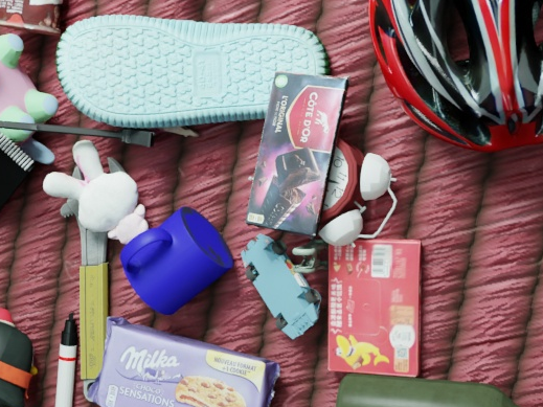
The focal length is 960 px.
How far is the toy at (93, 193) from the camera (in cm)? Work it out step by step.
Opposite edges: (51, 172), (129, 241)
Physical size across the line of sight ≈ 11.1 cm
Apparent size = √((129 − 51)² + (241 − 172)²) = 104 px
Distance from the camera = focal length × physical size / apparent size = 960 × 11.1 / 104 = 102.5 cm
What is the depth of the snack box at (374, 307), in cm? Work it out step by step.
Opposite edges: (374, 239), (374, 373)
Physical size across the line of sight ≈ 13.3 cm
Apparent size = 373 − 239 = 134 px
Distance from the camera = focal length × physical size / apparent size = 960 × 13.3 / 134 = 95.3 cm
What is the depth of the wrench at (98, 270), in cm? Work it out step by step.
Opposite edges: (107, 158), (86, 383)
Physical size across the line of sight ≈ 25.1 cm
Apparent size = √((107 − 86)² + (383 − 158)²) = 226 px
Distance from the camera = focal length × physical size / apparent size = 960 × 25.1 / 226 = 106.6 cm
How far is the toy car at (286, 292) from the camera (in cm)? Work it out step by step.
Opposite edges: (247, 243), (311, 326)
Physical size across the line of sight ≈ 10.7 cm
Apparent size = √((311 − 247)² + (326 − 243)²) = 105 px
Distance from the camera = focal length × physical size / apparent size = 960 × 10.7 / 105 = 97.8 cm
